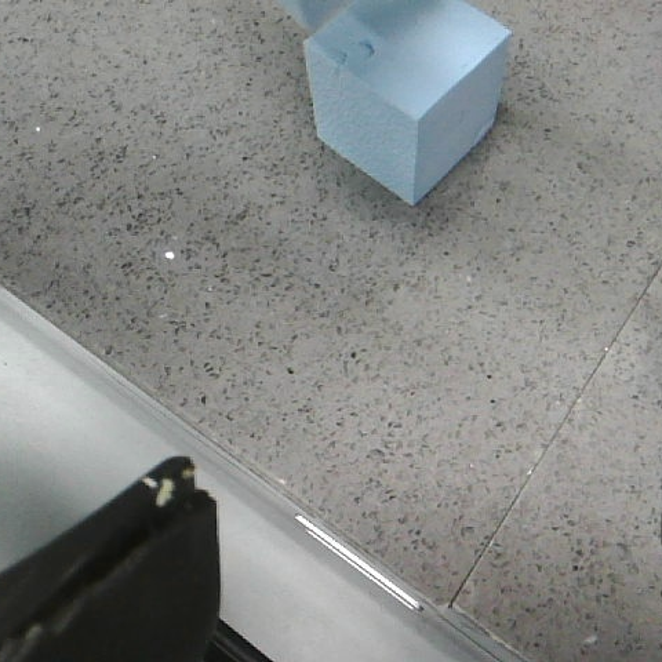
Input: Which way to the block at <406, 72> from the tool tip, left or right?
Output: Left
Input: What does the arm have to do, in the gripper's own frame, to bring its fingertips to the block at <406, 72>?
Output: 1.0 centimeters to the left, 6.6 centimeters up and 18.1 centimeters forward
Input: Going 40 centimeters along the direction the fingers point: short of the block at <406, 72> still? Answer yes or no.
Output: No
